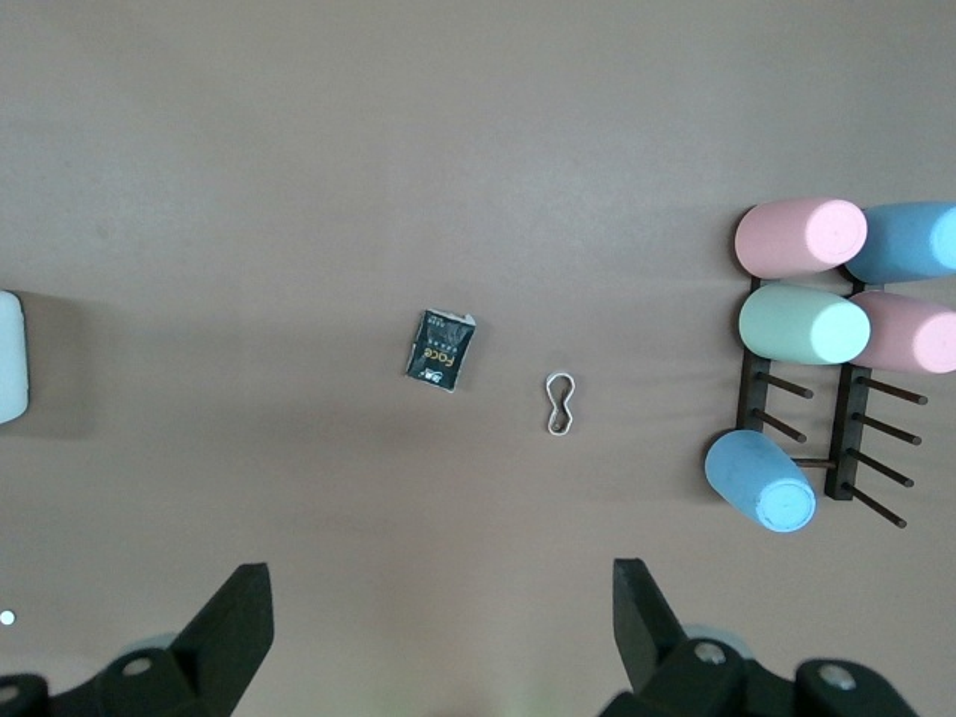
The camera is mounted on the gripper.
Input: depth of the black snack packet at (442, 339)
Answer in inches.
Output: about 24.0 in
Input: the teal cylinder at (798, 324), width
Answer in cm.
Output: about 6.6 cm
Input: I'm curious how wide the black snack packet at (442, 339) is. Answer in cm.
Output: about 5.4 cm
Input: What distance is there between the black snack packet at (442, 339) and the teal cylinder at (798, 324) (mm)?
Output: about 337 mm
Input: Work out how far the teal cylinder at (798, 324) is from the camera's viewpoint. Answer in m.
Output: about 0.509 m
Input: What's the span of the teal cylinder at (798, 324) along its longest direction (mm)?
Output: about 128 mm
